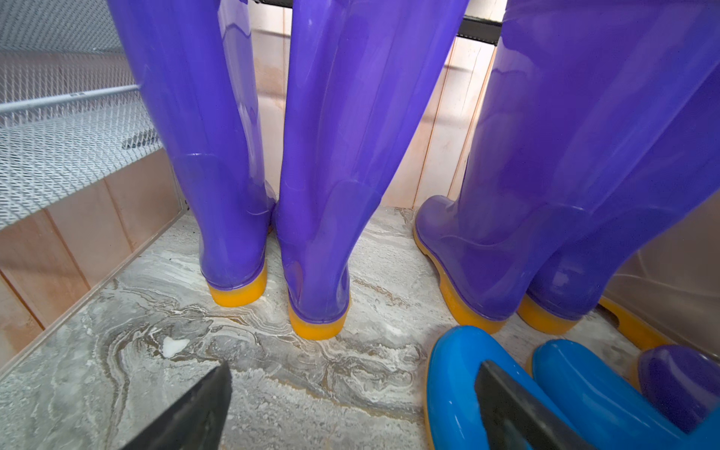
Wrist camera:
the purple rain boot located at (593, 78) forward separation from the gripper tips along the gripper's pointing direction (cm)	10.4
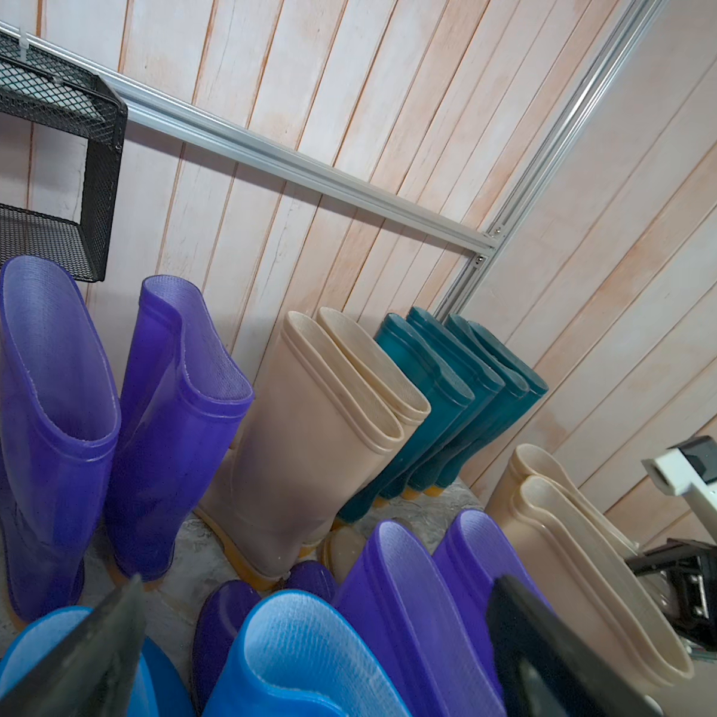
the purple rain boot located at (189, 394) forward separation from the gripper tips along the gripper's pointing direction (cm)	16.4
